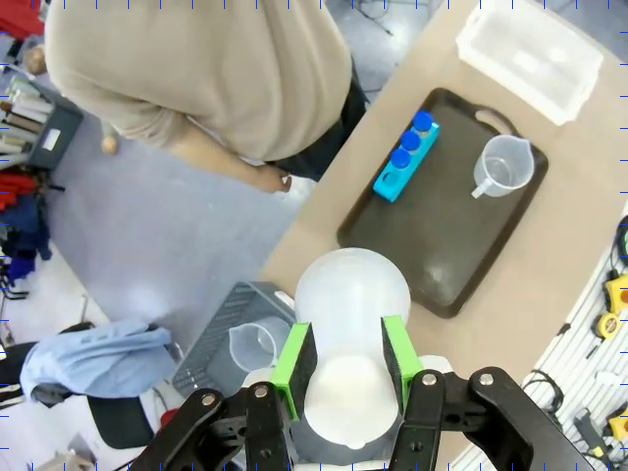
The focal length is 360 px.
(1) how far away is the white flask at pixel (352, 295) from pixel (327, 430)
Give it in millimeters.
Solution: 78 millimeters
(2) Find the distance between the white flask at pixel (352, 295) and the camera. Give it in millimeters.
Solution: 185 millimeters
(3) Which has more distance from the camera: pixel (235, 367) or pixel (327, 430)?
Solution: pixel (235, 367)
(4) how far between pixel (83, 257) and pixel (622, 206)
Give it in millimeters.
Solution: 2743 millimeters
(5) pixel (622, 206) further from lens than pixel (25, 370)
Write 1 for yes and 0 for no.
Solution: 0
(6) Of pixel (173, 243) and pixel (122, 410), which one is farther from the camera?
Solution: pixel (173, 243)
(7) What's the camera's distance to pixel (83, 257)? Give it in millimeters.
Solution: 2098 millimeters
